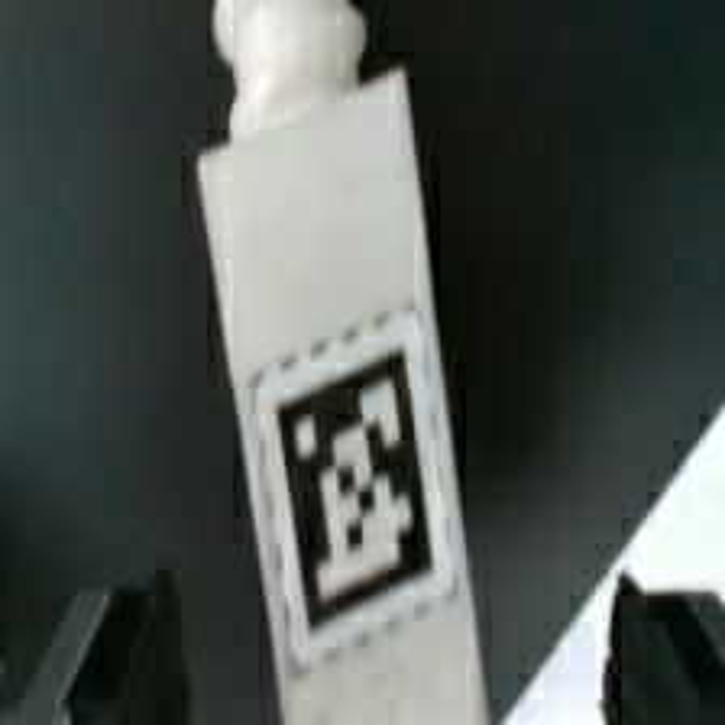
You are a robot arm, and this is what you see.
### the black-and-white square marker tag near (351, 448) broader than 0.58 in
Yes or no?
yes

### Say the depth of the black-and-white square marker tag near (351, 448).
3.0 in

